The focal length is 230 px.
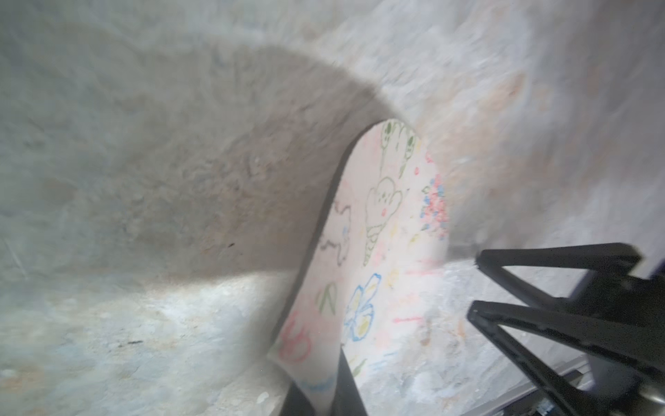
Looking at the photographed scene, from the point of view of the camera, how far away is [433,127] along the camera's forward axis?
12.6 cm

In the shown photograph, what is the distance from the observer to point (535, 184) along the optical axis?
7.08 inches

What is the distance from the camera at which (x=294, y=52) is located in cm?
9.0

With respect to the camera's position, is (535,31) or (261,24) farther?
(535,31)

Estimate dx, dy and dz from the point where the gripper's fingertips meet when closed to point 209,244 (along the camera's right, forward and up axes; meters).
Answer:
(-0.052, 0.007, 0.038)

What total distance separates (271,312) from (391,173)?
95mm

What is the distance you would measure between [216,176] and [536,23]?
0.607 feet

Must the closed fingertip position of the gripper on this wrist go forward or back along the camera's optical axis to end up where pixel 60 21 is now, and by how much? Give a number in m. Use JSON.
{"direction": "back", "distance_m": 0.029}

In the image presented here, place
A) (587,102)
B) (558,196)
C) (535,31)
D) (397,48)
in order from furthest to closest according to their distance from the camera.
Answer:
(558,196) → (587,102) → (535,31) → (397,48)

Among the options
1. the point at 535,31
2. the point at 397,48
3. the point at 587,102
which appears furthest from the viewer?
the point at 587,102

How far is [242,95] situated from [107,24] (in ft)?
0.132

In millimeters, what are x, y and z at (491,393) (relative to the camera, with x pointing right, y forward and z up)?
(210, 293, -213)

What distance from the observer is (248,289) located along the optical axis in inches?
4.61

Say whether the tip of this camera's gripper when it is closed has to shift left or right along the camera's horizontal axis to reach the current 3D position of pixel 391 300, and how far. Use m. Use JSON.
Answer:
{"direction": "right", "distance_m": 0.043}

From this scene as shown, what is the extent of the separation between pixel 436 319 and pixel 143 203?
0.209 metres

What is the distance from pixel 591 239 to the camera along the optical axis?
25.4cm

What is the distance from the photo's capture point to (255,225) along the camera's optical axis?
10.8 cm

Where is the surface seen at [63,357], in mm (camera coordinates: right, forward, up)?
(-108, 95, -56)

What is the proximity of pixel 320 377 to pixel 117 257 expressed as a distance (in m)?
0.088

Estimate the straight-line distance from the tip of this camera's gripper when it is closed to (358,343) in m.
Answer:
0.072

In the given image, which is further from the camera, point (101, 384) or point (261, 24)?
point (101, 384)

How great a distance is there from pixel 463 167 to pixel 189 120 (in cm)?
14.9

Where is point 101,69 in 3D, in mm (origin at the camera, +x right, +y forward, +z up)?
(-70, 72, 42)

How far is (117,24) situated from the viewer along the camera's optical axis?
7.1cm

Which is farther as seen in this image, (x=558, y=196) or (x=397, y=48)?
(x=558, y=196)

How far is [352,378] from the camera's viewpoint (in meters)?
0.072

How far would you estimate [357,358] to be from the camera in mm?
162
